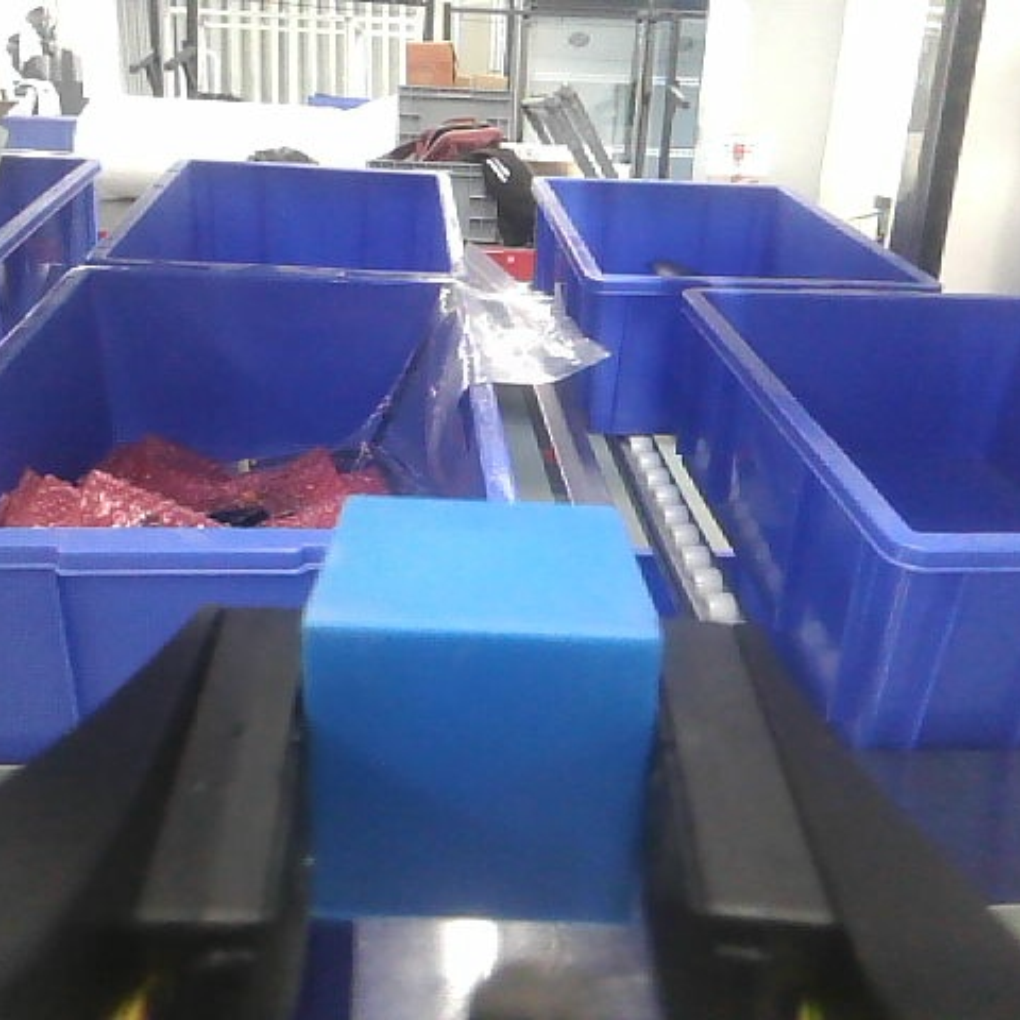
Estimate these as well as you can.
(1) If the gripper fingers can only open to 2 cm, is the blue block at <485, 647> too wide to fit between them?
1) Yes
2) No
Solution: 1)
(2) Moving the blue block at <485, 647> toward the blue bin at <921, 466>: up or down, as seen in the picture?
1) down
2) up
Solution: 2)
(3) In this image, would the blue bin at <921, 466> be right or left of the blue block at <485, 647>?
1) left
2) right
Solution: 2)
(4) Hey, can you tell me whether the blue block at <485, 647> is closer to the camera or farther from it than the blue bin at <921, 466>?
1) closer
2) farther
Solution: 1)
